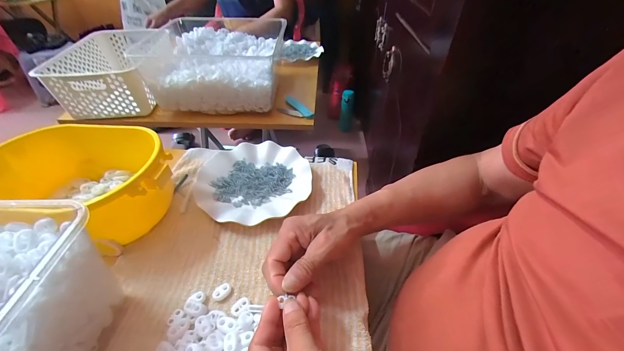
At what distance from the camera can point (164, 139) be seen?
1.276 metres

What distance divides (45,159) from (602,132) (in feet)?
2.188

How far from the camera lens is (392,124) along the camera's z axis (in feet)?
3.792

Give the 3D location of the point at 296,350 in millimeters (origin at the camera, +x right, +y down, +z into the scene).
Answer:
(-12, 138, 213)

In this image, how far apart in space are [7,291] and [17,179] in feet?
1.039

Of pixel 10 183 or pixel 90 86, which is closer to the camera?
pixel 10 183

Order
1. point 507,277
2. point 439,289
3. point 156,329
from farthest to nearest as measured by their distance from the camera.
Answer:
point 156,329, point 439,289, point 507,277

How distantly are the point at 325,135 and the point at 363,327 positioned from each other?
1273 millimetres

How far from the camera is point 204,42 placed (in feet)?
2.359

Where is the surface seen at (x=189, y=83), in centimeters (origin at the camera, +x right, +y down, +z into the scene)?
(-25.7, -19.3, 56.8)

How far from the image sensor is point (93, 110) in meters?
0.599

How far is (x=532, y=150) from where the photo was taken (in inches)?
10.86

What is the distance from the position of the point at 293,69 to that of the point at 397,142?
577 millimetres

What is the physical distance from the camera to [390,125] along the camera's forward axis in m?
1.158

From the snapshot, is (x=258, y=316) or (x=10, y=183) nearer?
(x=258, y=316)

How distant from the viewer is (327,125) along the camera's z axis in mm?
1607

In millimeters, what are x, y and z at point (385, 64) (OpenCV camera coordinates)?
(195, -295, 722)

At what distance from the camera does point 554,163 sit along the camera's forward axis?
22.9 cm

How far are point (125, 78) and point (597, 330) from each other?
74.8 centimetres

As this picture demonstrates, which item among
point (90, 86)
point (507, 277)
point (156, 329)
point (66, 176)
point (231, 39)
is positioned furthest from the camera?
point (231, 39)

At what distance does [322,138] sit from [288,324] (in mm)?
1305

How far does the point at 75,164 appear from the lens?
443 mm

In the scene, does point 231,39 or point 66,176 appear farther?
point 231,39
